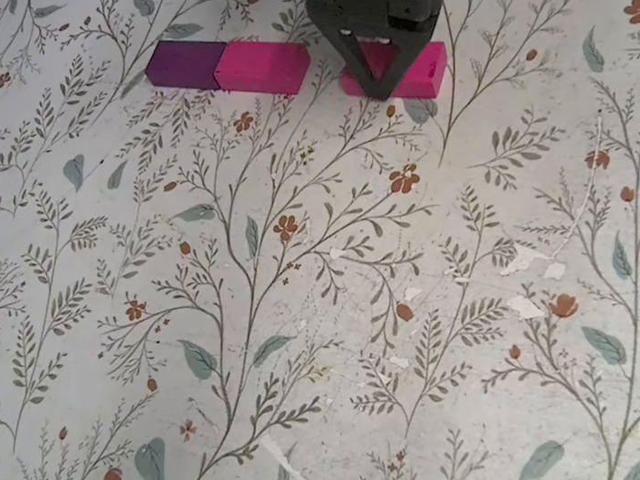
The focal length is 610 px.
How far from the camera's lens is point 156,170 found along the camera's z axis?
42.7cm

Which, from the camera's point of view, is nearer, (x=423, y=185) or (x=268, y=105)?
(x=423, y=185)

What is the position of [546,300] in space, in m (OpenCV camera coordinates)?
(0.112, 0.029, 0.298)

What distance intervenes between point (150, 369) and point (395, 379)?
14.5 cm

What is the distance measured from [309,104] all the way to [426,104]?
0.257ft

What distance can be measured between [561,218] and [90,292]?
286 mm

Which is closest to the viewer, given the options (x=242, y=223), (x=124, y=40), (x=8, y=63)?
(x=242, y=223)

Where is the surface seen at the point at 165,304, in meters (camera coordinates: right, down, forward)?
(-0.094, 0.039, 0.372)

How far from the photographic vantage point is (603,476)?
0.830 ft

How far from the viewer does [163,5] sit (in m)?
0.51

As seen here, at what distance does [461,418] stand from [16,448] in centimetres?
26.2

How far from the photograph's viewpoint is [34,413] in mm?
366

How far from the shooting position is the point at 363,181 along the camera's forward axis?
36.7cm

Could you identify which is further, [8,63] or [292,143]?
[8,63]

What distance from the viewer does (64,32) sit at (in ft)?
1.76

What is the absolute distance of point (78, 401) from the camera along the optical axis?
359 millimetres

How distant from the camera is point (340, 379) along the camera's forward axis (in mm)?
313

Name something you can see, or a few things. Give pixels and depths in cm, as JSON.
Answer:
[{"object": "floral table", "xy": [406, 389], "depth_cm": 29.9}, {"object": "pink block", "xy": [262, 67], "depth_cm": 41.8}, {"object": "purple block", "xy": [186, 62], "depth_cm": 44.5}]
